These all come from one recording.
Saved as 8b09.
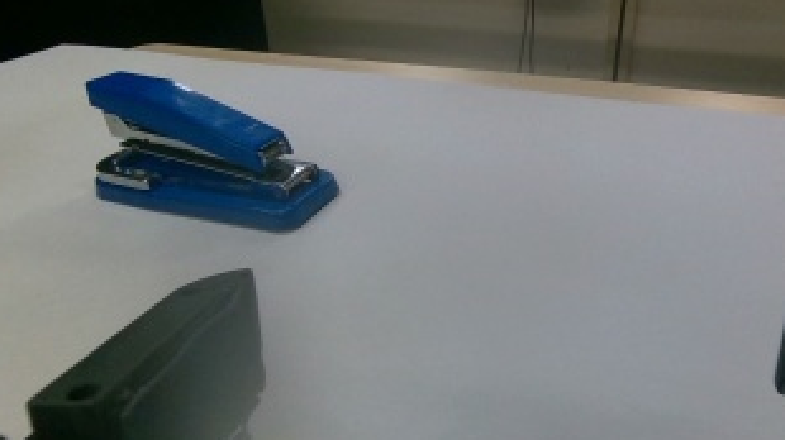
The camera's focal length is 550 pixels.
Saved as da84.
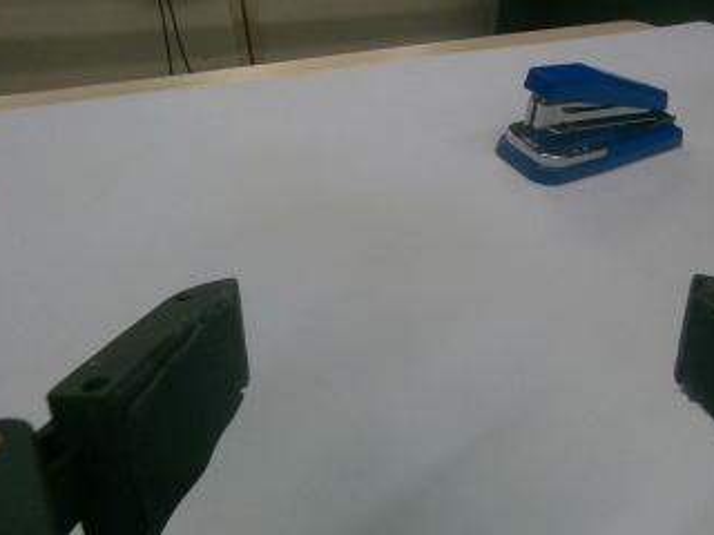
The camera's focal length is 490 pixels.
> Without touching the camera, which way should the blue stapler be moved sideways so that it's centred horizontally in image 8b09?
Right
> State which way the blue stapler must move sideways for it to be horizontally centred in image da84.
Left
